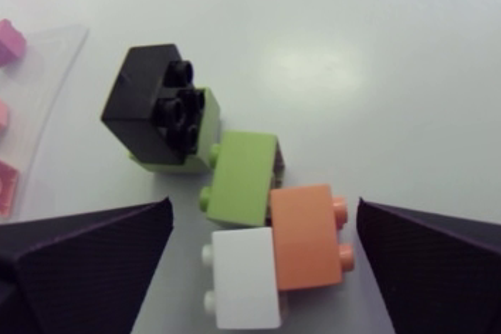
Operator: Determine whether the green brick @ column 243, row 175 is narrower than 4 centimetres. Answer in JSON.
Robot: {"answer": true}
Operator: How much does the green brick @ column 243, row 175 measure along its longest side, in cm? Answer in JSON.
Robot: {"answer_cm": 3.1}
Operator: Give the depth of the joined white brick @ column 246, row 280 relative to the camera. Report lengths in cm. Answer in JSON.
Robot: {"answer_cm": 8.8}
Operator: Where along the depth axis is the black brick @ column 156, row 104, counting from the camera, in cm? Answer in JSON.
Robot: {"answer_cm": 9.4}
Operator: Let me know the depth of the green brick @ column 243, row 175. Report lengths in cm. Answer in JSON.
Robot: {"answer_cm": 10.3}
